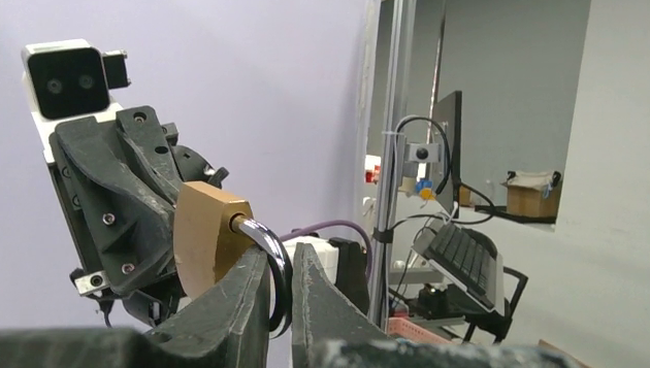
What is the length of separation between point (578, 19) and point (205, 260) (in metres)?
2.90

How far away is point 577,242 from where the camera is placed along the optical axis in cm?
246.1

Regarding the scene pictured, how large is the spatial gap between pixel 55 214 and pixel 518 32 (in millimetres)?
2933

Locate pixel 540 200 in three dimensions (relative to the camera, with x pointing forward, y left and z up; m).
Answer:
(2.753, -1.285, -0.102)

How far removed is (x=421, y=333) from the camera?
121.2cm

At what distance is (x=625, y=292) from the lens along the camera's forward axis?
2206 millimetres

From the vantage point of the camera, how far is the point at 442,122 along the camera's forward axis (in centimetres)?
79.0

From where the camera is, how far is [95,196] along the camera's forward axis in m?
0.23

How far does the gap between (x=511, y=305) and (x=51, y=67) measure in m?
1.94

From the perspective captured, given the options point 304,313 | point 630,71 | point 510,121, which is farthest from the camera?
point 510,121

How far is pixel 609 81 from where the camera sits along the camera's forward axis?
232.9 centimetres

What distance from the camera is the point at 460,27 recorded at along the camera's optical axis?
344.4 cm

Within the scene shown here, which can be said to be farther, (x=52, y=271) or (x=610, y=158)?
(x=610, y=158)

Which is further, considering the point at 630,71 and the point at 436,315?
the point at 630,71

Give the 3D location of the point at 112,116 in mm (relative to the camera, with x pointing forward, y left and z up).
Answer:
(278, 135, 43)

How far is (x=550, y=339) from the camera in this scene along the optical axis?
2569mm

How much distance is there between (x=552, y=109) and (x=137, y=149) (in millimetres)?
2824

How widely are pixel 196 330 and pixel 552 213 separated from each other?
9.845 feet

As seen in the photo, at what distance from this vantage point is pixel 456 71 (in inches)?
136.97

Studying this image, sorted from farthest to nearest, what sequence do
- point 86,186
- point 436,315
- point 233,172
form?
point 436,315
point 233,172
point 86,186

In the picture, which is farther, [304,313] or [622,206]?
[622,206]

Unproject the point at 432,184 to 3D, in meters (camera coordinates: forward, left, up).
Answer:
(0.857, -0.201, -0.001)

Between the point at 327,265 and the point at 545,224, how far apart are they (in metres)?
2.59
